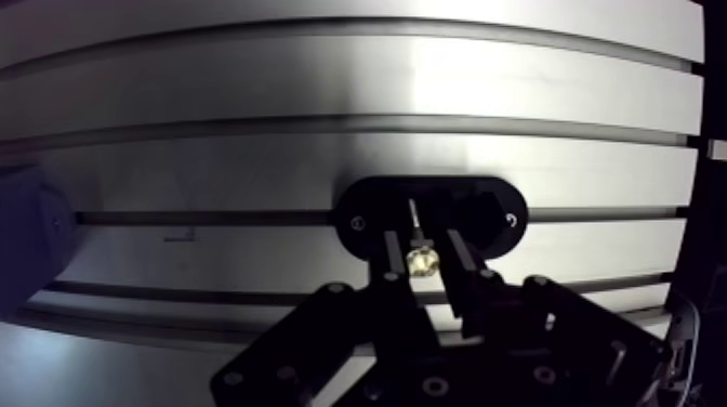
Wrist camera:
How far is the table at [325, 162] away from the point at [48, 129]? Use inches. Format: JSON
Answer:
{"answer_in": 6.9}
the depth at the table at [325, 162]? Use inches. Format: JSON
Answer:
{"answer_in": 8.4}
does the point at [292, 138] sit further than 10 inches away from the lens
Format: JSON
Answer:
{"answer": false}
